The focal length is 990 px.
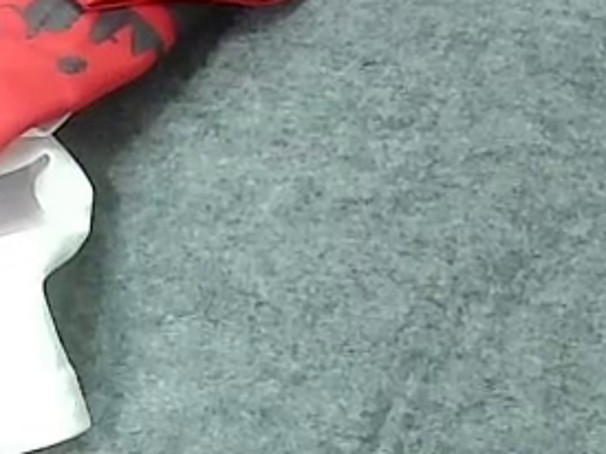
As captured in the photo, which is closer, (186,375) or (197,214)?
(186,375)

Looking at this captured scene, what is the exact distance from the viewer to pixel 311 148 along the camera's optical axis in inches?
13.62

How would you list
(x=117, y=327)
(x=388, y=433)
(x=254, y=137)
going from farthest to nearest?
(x=254, y=137), (x=117, y=327), (x=388, y=433)

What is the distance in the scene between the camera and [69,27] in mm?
344

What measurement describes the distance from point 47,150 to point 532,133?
16.0cm

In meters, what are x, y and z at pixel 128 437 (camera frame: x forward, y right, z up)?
(0.293, -0.053, -0.063)

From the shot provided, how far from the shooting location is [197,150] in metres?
0.352

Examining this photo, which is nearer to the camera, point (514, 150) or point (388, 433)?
point (388, 433)

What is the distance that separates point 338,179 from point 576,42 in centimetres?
9.7

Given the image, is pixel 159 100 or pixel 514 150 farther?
pixel 159 100

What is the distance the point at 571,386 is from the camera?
28.4 cm

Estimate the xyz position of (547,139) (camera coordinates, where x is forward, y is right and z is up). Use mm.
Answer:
(335, 80, 28)

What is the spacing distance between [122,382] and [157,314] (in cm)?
2.6

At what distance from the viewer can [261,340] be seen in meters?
0.306

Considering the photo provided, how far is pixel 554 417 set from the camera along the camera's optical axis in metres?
0.280

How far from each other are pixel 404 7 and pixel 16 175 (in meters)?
0.153

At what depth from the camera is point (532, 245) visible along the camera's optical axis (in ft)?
1.026

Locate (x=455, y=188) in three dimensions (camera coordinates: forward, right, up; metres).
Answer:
(0.328, 0.049, 0.012)

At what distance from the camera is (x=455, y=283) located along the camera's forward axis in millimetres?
309

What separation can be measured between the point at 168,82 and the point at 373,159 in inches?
3.38

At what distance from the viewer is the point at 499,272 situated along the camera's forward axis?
309 mm

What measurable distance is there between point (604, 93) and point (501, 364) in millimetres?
107

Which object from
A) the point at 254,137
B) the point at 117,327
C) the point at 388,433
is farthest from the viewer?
the point at 254,137
